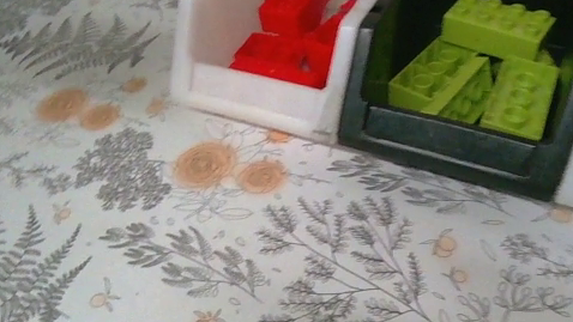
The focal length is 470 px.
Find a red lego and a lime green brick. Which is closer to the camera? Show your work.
Red lego: pixel (293, 11), depth ≈ 33.2 cm
Lime green brick: pixel (484, 25), depth ≈ 29.9 cm
Depths: 29.9 < 33.2
Answer: lime green brick
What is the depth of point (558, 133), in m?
0.225
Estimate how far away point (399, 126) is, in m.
0.257
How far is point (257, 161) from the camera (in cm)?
30.6
